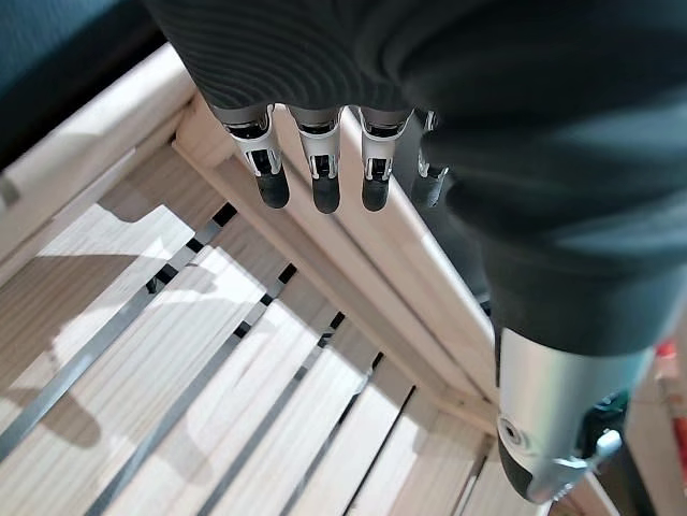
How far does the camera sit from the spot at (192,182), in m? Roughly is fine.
I'd say 0.27 metres.

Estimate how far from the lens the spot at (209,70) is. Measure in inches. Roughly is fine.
Somewhere near 3 inches.

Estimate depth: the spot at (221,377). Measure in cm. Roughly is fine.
Depth: 29 centimetres.

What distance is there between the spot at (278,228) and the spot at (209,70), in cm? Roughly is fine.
23 centimetres or so.

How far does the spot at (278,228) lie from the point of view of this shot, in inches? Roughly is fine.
12 inches or so.

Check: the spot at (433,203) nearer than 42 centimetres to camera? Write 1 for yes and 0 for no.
1

